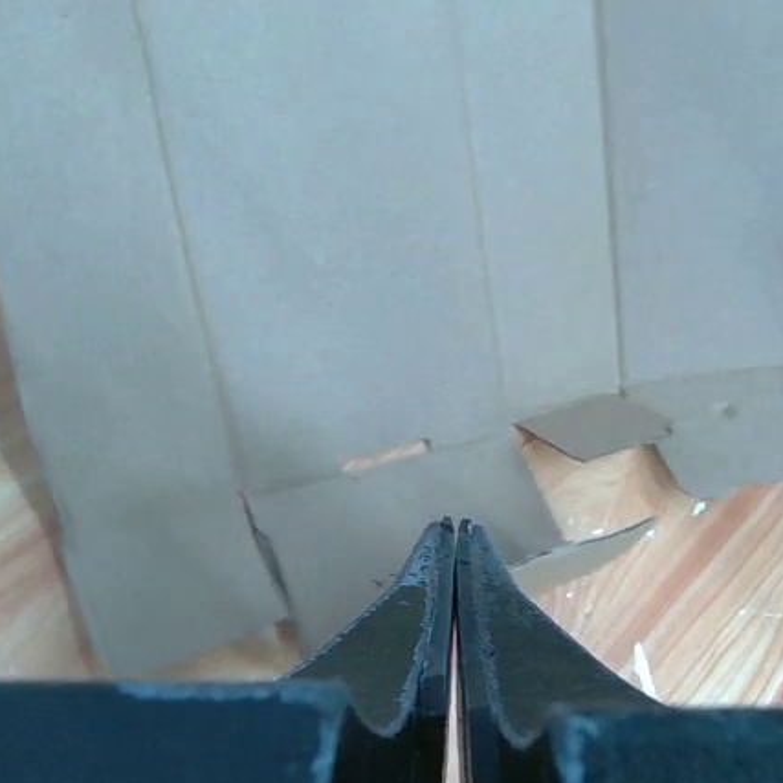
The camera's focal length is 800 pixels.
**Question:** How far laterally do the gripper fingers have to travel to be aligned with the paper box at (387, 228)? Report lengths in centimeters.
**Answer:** left by 2

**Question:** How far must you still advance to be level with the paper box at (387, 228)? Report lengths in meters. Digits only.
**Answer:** 0.11

